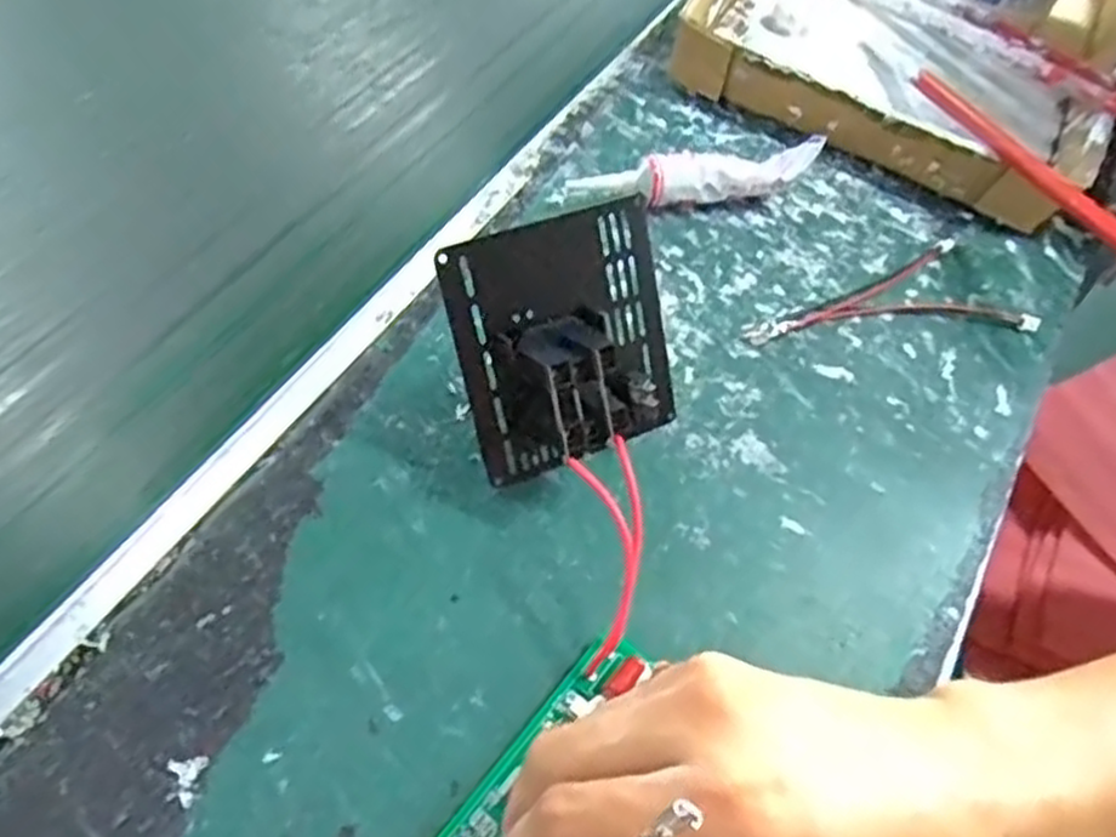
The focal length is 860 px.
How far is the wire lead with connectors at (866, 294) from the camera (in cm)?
42.6
